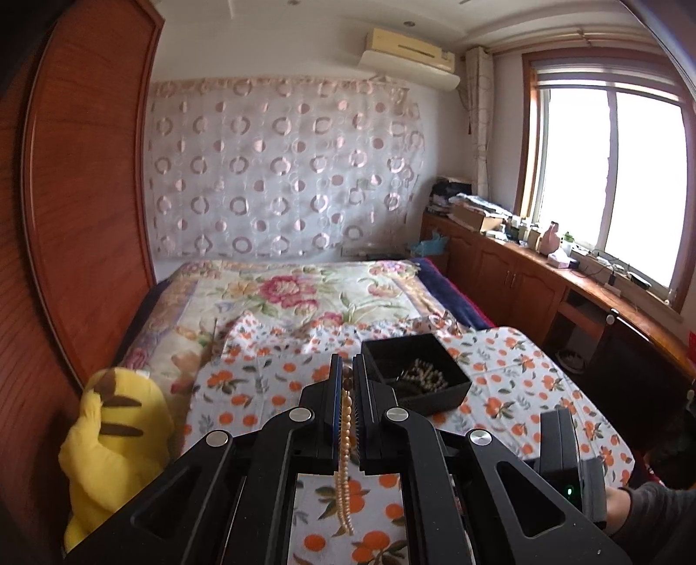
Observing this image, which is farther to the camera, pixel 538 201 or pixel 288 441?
pixel 538 201

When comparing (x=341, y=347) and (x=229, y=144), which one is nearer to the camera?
(x=341, y=347)

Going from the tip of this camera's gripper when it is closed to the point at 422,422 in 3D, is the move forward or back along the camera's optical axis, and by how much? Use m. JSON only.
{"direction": "back", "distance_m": 0.057}

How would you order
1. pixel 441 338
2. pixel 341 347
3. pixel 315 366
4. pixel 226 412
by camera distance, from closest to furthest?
pixel 226 412 < pixel 315 366 < pixel 441 338 < pixel 341 347

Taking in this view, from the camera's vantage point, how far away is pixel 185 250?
1.903m

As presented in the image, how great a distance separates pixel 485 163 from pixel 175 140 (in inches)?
99.22

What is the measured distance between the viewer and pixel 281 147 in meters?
1.769

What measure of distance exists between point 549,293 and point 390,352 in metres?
1.304

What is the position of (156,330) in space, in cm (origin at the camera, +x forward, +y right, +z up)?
(74.4, -65.6, -12.0)

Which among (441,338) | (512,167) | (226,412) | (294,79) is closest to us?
(226,412)

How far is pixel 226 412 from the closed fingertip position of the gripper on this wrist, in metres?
0.288

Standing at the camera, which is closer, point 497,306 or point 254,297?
point 254,297

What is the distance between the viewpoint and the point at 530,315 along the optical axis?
4.341 ft

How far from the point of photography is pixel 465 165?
6.918 feet

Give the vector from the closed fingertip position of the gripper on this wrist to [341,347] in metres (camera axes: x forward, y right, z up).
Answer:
(0.770, -0.019, -0.139)

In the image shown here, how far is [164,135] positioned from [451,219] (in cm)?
242.7

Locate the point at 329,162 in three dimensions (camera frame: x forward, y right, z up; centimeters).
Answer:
(192.2, -14.4, 105.3)

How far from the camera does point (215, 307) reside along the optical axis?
3.308ft

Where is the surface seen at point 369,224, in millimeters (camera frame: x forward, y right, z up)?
(2240, 190, 618)

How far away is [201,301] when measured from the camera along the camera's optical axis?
1.006 metres

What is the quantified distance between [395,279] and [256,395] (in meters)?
1.156

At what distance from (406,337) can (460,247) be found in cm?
174.5

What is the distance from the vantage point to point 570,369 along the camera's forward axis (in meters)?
1.180

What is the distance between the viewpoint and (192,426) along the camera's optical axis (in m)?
0.290

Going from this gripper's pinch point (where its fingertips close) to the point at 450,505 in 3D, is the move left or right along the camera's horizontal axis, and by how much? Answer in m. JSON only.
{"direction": "right", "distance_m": 0.023}

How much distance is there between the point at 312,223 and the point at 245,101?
45.68 inches

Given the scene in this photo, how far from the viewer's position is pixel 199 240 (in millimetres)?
1910
